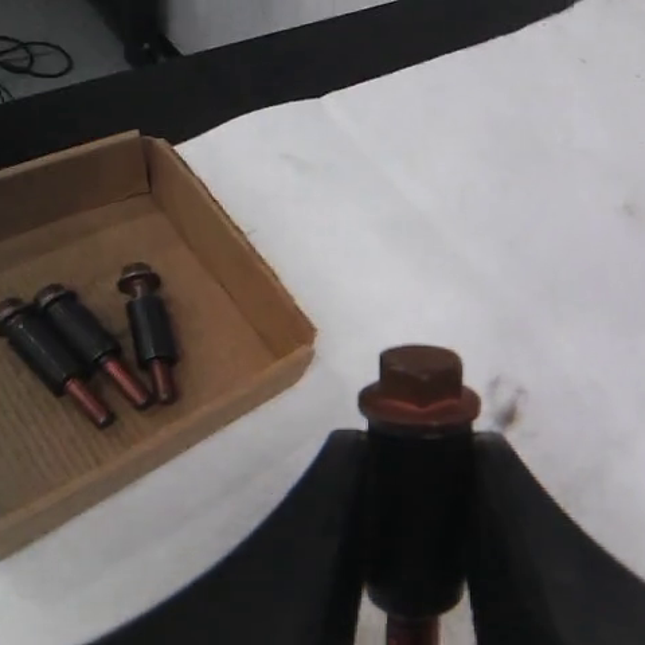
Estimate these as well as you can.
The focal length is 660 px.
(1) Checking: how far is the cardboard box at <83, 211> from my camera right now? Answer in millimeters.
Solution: It's about 357 millimeters away.
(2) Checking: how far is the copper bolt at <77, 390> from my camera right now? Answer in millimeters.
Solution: It's about 296 millimeters away.
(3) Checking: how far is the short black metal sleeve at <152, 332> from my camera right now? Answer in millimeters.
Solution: It's about 313 millimeters away.
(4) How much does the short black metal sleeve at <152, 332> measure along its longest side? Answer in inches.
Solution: Maybe 1.3 inches.
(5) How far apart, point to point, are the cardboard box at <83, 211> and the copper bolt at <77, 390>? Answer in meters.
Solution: About 0.109 meters apart.
